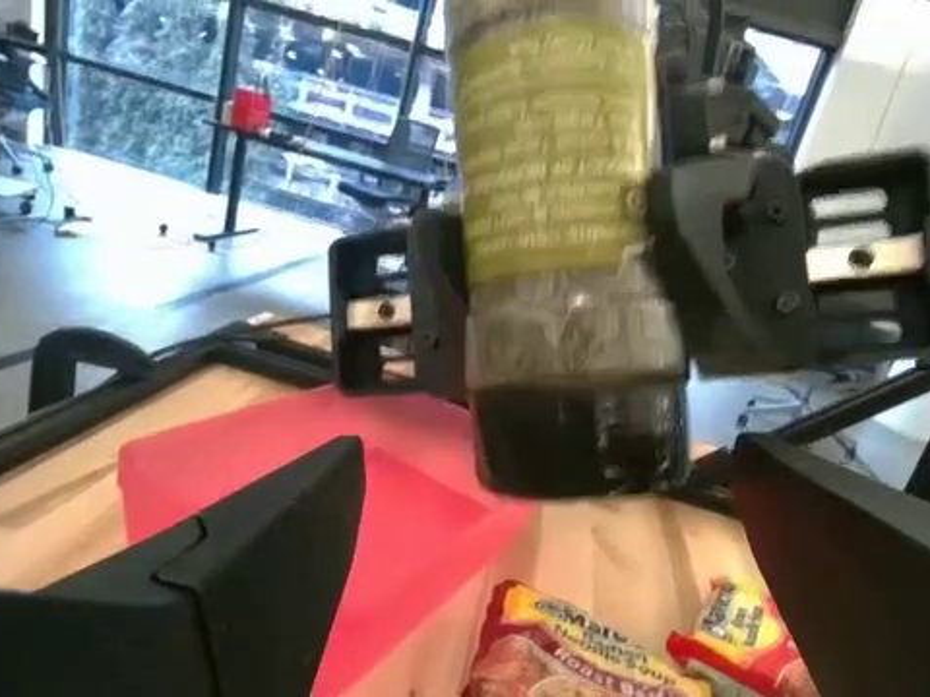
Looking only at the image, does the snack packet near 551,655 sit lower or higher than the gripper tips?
Lower.

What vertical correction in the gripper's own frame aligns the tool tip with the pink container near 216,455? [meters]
0.154 m down.

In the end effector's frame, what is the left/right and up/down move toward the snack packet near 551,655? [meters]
0.015 m right and 0.200 m down.

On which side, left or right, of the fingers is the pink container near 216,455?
Left.

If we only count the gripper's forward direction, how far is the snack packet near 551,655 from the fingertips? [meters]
~0.153 m.

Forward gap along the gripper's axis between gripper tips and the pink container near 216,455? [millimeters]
~277 mm.

